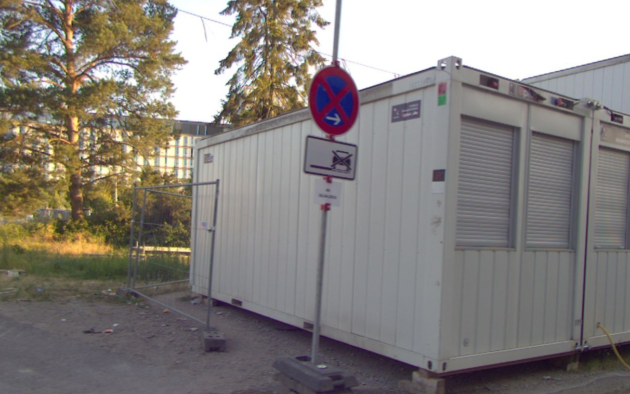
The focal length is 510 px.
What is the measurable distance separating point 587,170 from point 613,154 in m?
0.67

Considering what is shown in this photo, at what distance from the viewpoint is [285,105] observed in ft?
14.2

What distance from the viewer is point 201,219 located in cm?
772

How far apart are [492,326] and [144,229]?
21024 mm

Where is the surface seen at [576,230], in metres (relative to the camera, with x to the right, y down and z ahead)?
(3.07, 0.39, 6.29)

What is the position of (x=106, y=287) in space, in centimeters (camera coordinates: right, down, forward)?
(-376, 156, 888)

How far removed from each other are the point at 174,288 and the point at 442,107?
5.52m

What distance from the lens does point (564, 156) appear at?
19.7 feet

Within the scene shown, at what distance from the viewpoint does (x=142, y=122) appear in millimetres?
20845

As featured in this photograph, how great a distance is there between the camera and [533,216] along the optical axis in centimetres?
572

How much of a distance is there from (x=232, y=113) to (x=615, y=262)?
5.33 m

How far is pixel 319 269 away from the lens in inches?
203

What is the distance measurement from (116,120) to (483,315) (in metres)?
21.4

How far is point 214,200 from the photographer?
7.38 metres

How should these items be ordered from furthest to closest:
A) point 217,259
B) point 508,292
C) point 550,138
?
1. point 217,259
2. point 550,138
3. point 508,292

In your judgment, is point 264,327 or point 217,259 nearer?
point 264,327

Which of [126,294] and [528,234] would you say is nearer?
[528,234]

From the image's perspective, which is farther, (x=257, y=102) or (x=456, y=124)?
(x=456, y=124)

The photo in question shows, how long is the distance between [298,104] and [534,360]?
3.94 m

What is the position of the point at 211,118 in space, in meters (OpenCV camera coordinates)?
(-1.55, -1.11, 7.60)

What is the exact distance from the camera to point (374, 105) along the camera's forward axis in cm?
483

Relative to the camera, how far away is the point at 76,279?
1097 cm

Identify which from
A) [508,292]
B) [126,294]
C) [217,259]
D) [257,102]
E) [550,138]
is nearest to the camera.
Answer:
[257,102]
